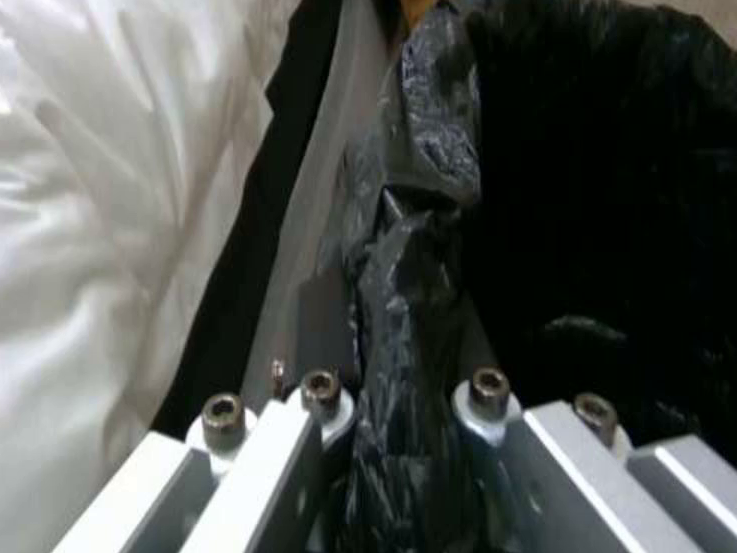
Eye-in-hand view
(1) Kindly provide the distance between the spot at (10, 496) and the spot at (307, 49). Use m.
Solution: 0.697 m
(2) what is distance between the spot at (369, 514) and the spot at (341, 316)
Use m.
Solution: 0.035 m
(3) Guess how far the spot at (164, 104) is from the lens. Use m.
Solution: 0.377 m
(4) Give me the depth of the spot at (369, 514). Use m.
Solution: 0.085 m
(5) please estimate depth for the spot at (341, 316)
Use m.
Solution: 0.109 m
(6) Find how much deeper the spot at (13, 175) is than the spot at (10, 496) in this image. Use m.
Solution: 0.048 m
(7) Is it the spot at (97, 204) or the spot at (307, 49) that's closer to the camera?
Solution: the spot at (97, 204)
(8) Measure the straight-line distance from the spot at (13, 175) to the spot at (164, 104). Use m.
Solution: 0.139 m
